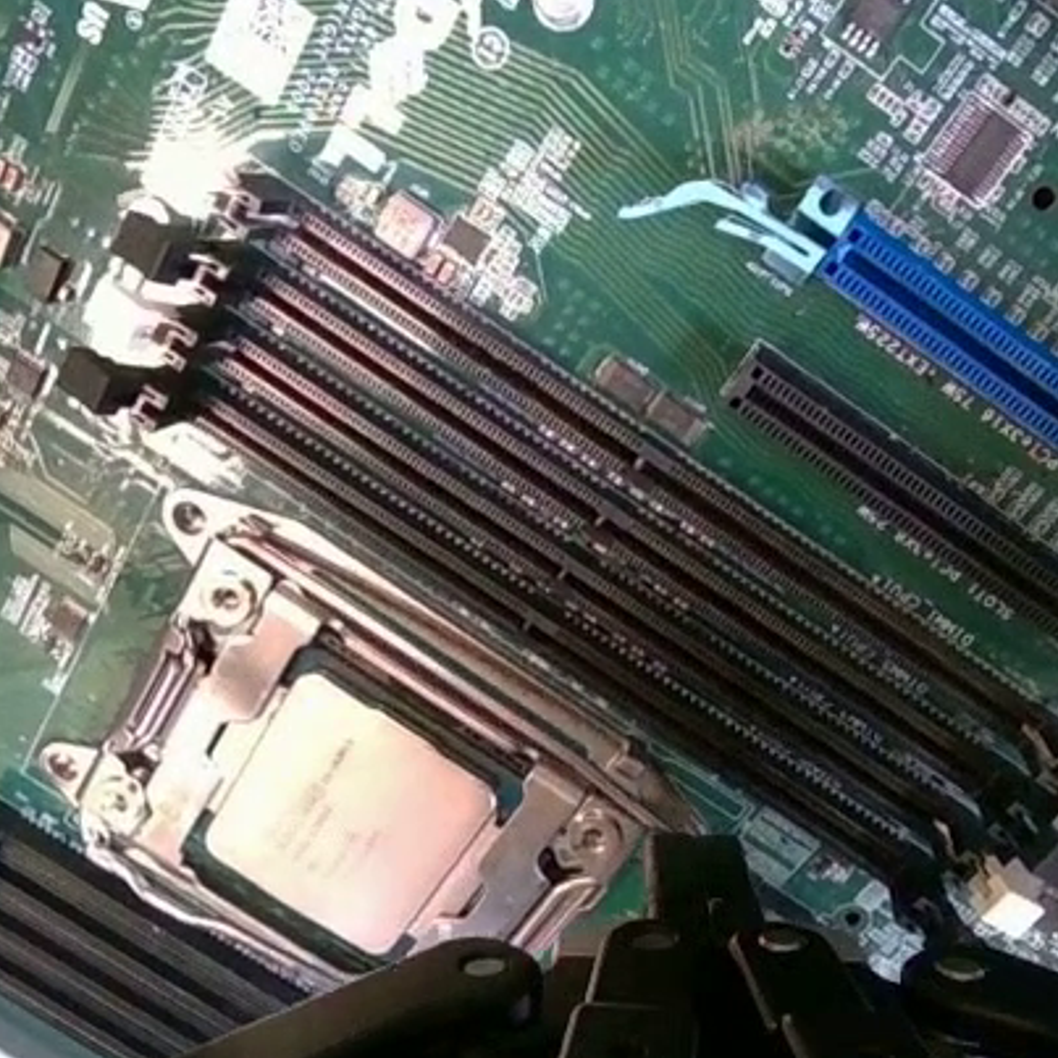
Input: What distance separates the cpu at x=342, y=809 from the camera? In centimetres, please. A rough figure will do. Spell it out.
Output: seventeen centimetres
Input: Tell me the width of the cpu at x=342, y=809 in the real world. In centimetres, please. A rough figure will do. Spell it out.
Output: four centimetres
